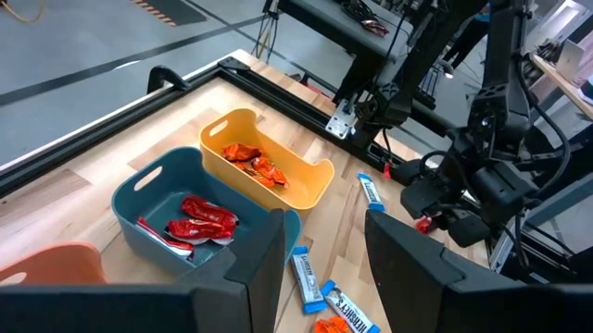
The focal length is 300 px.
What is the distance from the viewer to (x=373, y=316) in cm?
43.6

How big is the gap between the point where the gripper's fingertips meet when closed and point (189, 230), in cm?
32.4

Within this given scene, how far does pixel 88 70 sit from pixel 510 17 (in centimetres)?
216.4

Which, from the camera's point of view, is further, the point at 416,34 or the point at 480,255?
the point at 480,255

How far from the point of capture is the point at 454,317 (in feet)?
0.18

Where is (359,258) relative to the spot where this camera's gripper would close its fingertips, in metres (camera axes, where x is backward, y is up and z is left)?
(-0.390, -0.130, -0.090)

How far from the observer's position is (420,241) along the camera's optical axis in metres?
0.08

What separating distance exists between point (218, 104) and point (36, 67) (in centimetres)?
174.6

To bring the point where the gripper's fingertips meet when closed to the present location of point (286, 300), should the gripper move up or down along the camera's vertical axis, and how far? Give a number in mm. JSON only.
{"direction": "down", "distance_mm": 156}

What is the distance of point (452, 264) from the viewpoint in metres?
0.07

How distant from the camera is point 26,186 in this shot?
36.8cm

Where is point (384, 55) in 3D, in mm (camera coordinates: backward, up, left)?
(-903, 346, -257)

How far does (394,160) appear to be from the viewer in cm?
73.2

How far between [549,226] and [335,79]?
2.49 m

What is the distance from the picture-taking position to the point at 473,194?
0.44 m

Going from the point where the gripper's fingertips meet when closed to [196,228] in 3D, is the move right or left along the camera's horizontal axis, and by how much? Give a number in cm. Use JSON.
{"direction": "left", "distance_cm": 14.4}

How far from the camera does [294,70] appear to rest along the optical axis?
9.573ft

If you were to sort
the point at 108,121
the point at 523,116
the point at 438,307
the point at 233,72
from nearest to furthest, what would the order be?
the point at 438,307 < the point at 523,116 < the point at 108,121 < the point at 233,72

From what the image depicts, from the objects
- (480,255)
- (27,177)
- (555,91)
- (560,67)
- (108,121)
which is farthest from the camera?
(555,91)

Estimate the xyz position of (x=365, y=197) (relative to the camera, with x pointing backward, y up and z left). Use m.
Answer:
(-0.617, -0.058, -0.137)

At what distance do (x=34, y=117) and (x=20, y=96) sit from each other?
0.17 metres

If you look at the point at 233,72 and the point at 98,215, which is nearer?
the point at 98,215

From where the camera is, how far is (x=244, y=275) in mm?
61

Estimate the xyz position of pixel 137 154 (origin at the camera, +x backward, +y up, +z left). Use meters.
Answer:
(-0.467, 0.024, 0.253)

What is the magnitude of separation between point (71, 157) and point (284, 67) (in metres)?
2.66

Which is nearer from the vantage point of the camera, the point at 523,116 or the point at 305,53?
the point at 523,116

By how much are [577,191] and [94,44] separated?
3490 mm
